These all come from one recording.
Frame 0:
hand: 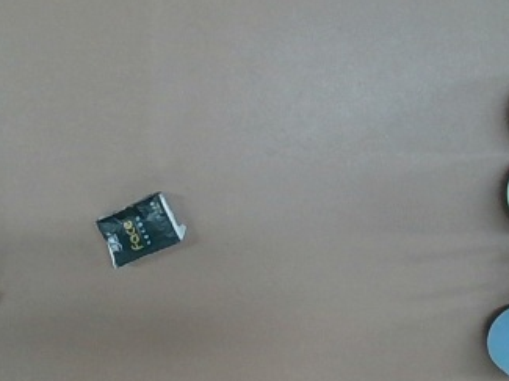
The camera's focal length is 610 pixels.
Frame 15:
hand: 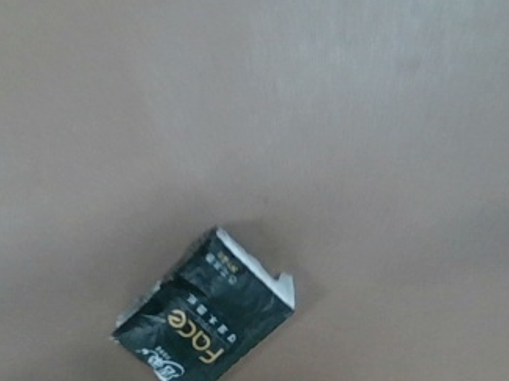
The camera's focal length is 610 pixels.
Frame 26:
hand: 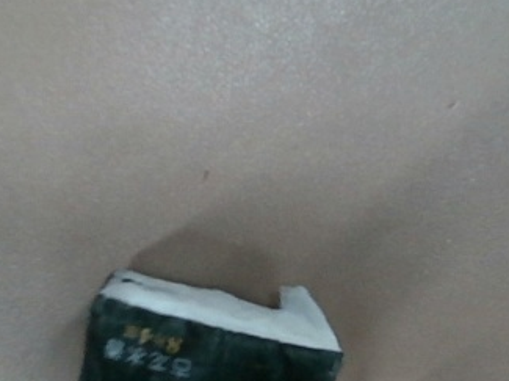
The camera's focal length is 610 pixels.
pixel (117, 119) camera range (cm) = 13.6
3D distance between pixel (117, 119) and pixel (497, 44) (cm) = 8.6
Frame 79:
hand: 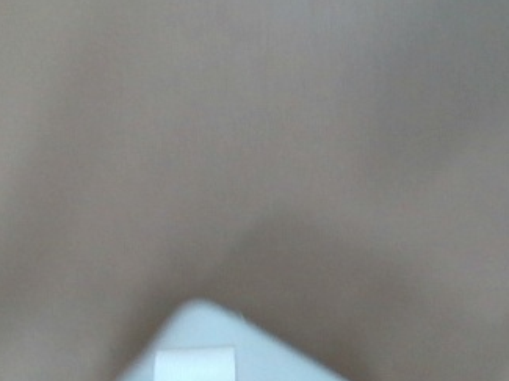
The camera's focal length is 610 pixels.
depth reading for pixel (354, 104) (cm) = 30.2
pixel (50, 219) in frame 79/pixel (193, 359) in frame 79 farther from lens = pixel (50, 219) in frame 79
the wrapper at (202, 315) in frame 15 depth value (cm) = 27.7
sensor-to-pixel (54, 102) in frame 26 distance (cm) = 13.5
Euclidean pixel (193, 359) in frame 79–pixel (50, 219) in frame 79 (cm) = 20.3
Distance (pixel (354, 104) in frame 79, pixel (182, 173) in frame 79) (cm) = 9.2
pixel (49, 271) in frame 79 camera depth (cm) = 32.4
